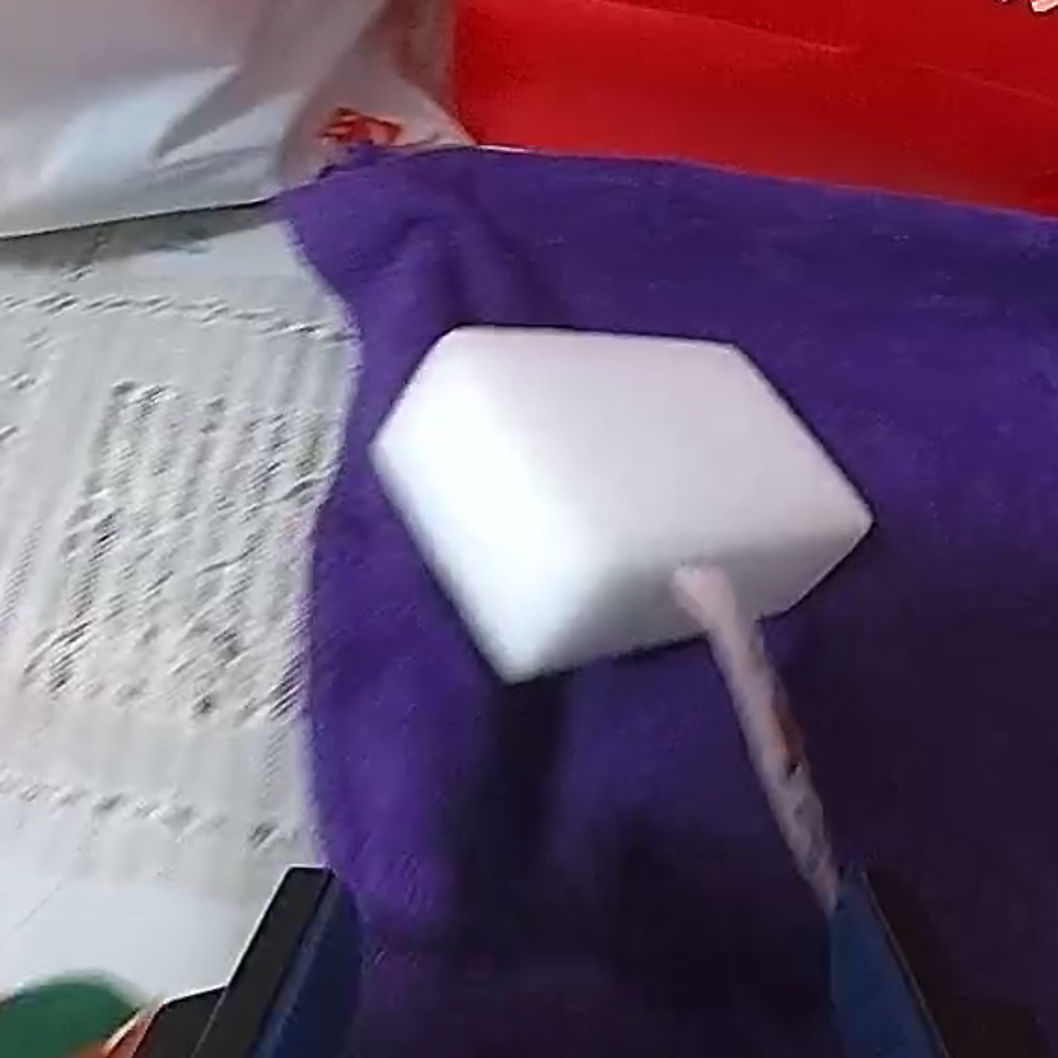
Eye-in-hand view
Q1. For a person standing where the camera is and facing the same way, which hand, left or right, is nearer to the purple towel at x=989, y=502? Format: JSON
A1. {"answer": "right"}

Q2. If the purple towel at x=989, y=502 were pushed directly toward the centre of the photo, which way would it move in the image, right or left? Format: JSON
A2. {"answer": "left"}

